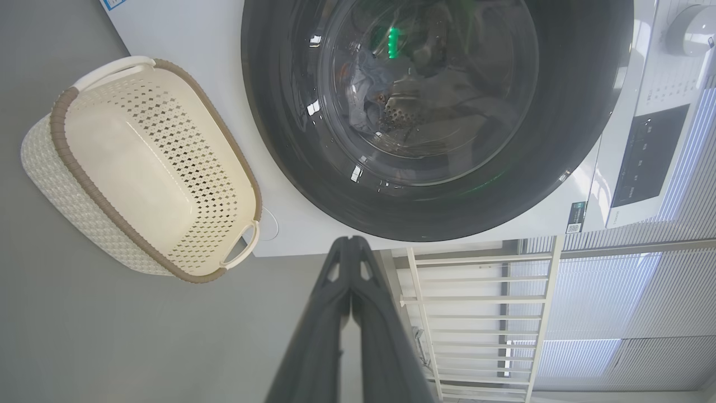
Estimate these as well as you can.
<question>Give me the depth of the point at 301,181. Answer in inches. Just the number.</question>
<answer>17.0</answer>
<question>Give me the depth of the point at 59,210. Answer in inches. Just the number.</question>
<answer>12.5</answer>
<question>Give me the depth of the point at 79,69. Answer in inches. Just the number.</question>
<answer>14.6</answer>
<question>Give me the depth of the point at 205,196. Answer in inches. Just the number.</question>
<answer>20.6</answer>
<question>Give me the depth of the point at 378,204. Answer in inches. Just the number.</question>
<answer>17.4</answer>
